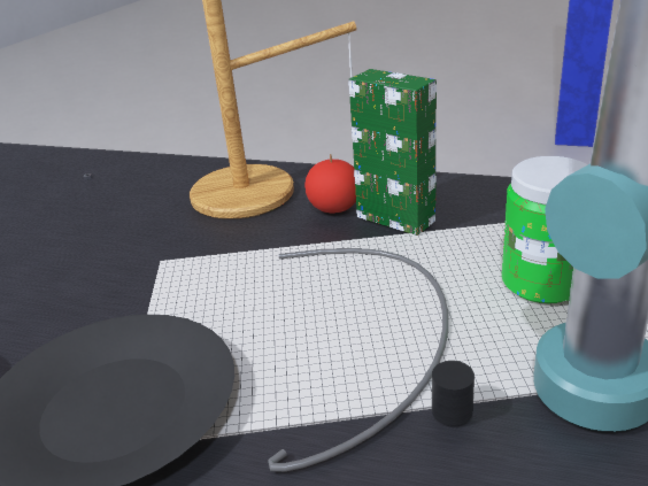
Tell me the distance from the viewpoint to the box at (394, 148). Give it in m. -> 0.682 m
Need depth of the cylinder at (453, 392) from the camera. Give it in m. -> 0.468 m
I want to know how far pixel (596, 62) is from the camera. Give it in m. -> 2.231 m
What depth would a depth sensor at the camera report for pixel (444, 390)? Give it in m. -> 0.470 m
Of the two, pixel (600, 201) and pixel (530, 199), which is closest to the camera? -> pixel (600, 201)
